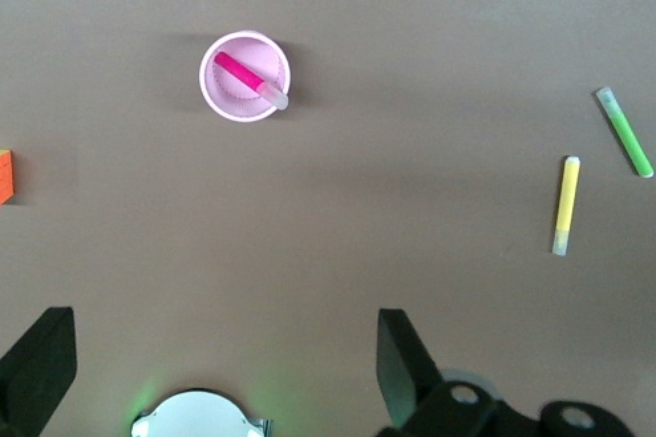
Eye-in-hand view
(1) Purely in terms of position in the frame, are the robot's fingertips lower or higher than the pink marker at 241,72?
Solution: lower
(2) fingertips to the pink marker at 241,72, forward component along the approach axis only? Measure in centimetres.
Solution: approximately 39.6 cm
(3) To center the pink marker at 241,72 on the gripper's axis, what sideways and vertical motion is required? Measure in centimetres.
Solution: 1.0 cm to the left / 10.5 cm up
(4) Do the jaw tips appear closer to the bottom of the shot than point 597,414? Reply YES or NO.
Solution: NO
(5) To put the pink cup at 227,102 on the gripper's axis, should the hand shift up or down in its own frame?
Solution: up
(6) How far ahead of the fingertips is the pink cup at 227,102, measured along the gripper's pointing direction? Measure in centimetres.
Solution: approximately 40.7 cm
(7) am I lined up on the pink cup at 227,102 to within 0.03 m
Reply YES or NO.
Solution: NO
